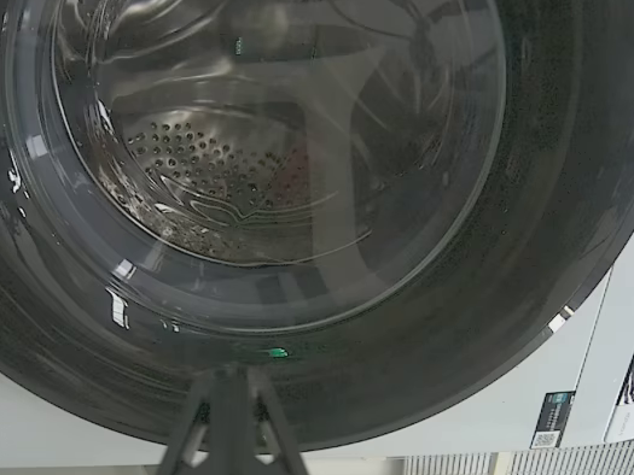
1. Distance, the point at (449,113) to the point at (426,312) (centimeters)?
13.3 centimetres
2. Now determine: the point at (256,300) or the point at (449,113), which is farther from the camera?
the point at (256,300)
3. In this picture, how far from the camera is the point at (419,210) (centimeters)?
41.5 centimetres
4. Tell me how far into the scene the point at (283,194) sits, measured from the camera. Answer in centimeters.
43.4 centimetres
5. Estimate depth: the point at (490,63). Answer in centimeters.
37.3 centimetres
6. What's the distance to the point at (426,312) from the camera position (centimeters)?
42.0 centimetres
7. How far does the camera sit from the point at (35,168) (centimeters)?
39.6 centimetres
